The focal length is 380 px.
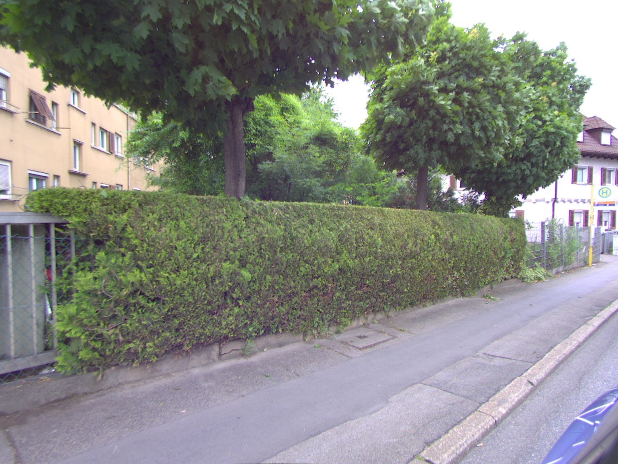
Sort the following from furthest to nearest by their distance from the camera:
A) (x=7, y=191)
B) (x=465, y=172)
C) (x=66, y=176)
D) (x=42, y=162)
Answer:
(x=66, y=176) > (x=42, y=162) > (x=7, y=191) > (x=465, y=172)

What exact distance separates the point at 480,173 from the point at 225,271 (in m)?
8.61

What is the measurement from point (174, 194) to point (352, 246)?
2.44 meters

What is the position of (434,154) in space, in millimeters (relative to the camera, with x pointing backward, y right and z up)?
(-6597, 2098, 1252)

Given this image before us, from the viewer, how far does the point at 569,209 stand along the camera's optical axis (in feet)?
88.3

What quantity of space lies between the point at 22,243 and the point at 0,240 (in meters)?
0.14

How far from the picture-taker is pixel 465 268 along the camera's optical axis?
772 centimetres

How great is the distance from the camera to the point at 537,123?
358 inches

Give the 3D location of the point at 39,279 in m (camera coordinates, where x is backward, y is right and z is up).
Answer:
(-2.80, -2.07, -0.35)

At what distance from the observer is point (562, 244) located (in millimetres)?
13708

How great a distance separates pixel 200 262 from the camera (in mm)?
3409

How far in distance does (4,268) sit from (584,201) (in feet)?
107

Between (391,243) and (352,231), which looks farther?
(391,243)

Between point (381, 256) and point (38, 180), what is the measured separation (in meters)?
15.3

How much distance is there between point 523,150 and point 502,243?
2.14 m

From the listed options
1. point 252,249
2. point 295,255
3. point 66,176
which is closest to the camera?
point 252,249

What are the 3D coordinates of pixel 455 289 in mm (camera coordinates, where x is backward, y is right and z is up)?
(-7527, 2779, -1049)

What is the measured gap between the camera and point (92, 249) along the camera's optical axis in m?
2.92

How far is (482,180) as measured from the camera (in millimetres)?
10202

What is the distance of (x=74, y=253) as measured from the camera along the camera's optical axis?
2908 mm

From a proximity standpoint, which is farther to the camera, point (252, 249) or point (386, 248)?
point (386, 248)

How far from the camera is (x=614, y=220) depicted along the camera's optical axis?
2924 centimetres

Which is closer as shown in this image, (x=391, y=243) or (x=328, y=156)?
(x=391, y=243)
